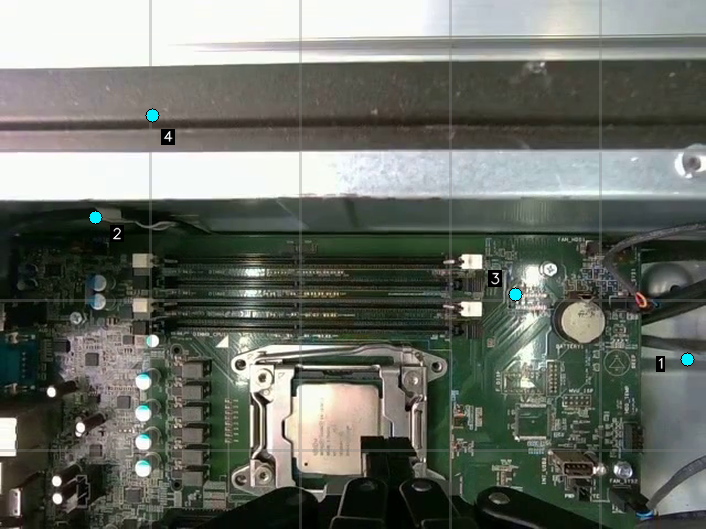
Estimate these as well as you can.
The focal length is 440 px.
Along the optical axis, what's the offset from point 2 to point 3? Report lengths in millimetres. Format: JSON {"value_mm": 40}
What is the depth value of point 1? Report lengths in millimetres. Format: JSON {"value_mm": 218}
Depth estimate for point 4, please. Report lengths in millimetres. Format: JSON {"value_mm": 60}
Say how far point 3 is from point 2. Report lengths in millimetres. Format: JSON {"value_mm": 184}
